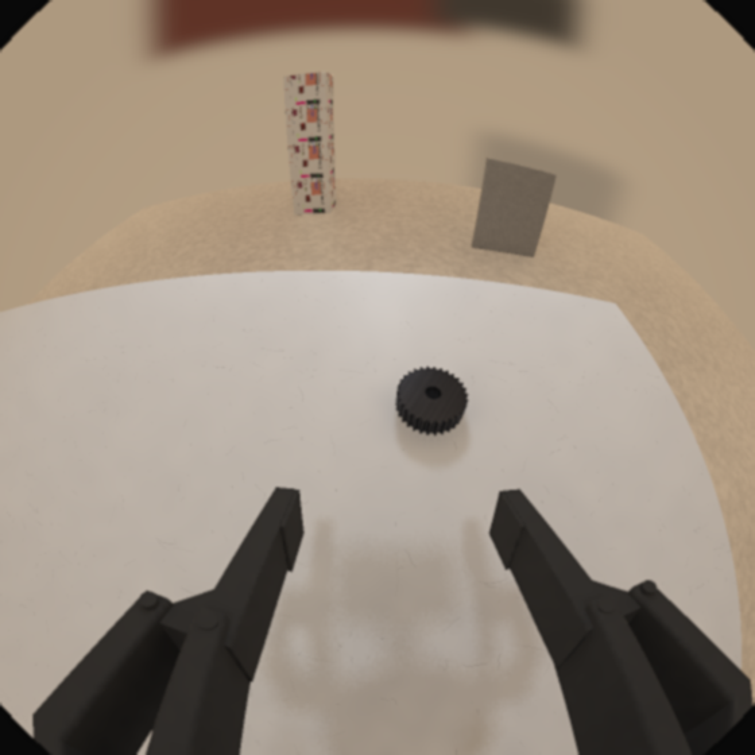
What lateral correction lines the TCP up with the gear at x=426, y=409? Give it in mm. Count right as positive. 22
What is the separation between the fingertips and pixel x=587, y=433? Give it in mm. 171
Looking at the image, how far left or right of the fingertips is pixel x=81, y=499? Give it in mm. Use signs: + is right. -221
